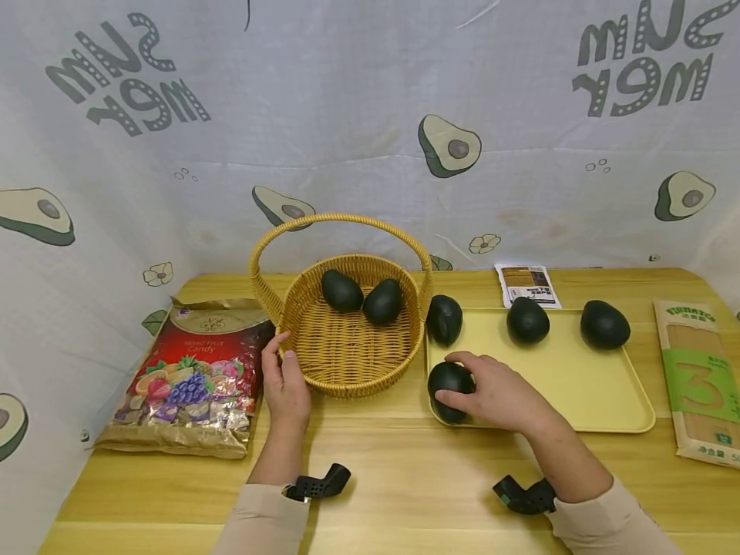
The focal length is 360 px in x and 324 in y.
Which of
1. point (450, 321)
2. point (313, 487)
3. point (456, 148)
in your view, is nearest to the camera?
point (313, 487)

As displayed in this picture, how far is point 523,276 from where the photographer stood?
0.65 m

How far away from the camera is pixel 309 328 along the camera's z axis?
627mm

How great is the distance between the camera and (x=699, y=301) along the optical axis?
578mm

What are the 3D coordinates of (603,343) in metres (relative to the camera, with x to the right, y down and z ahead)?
(0.356, 0.111, 0.536)

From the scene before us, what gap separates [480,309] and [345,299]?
9.27 inches

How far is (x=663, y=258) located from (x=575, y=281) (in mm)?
165

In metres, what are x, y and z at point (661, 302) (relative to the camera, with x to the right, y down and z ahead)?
(0.495, 0.046, 0.592)

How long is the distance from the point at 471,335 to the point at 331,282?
0.840ft

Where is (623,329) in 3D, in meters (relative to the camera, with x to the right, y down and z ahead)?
(0.381, 0.087, 0.526)

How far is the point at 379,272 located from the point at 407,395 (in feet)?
0.79

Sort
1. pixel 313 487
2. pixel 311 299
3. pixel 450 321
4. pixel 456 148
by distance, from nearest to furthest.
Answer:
pixel 313 487 < pixel 456 148 < pixel 450 321 < pixel 311 299

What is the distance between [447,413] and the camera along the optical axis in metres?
0.47

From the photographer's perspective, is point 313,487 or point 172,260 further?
point 172,260

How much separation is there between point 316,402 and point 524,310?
354 mm

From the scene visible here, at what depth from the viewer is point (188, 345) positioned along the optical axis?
1.886ft

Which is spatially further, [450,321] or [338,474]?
[450,321]

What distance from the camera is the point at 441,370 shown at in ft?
1.66

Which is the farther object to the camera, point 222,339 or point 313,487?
point 222,339

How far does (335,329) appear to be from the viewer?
62.2 cm

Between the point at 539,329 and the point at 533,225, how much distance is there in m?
0.20

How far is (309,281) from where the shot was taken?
64.2cm

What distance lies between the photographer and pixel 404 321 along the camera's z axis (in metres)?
0.62
